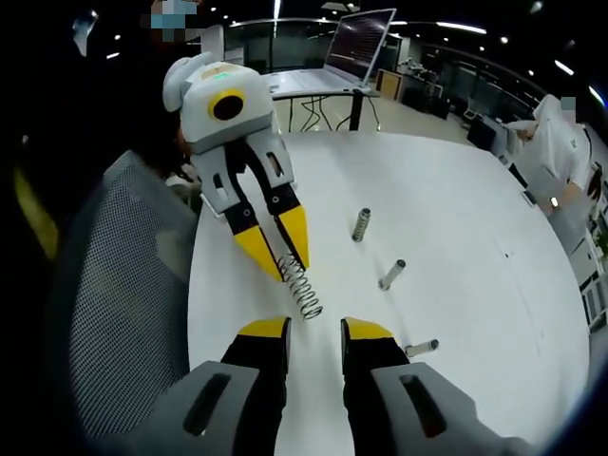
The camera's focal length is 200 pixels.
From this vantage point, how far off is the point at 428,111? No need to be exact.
339 centimeters

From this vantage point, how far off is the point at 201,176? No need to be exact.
15 centimeters

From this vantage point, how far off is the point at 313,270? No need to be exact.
26 centimeters

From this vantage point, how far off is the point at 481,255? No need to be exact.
28 centimeters

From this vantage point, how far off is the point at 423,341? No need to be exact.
20 centimeters

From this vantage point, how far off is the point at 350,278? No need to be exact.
25 centimeters

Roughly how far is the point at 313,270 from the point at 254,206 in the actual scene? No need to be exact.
15 centimeters

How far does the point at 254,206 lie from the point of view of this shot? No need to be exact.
33 centimeters

